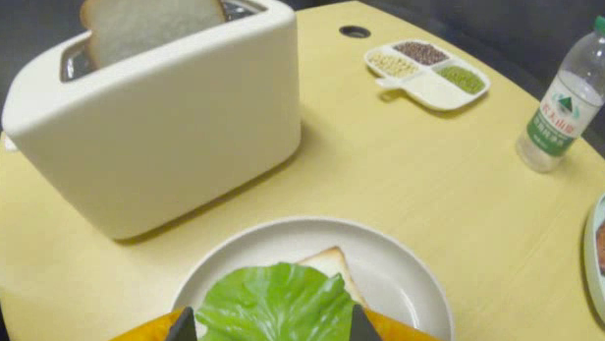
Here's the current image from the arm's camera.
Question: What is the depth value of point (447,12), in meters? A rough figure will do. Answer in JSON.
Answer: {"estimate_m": 0.53}

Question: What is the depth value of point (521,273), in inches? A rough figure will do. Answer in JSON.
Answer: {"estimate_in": 9}

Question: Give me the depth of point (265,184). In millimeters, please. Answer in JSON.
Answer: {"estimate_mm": 299}

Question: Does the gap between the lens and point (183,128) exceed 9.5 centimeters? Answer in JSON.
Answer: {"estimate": true}

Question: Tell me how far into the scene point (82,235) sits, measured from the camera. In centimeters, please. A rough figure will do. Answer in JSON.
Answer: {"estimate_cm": 25}

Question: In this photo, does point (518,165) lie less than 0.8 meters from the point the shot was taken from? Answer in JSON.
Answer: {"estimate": true}

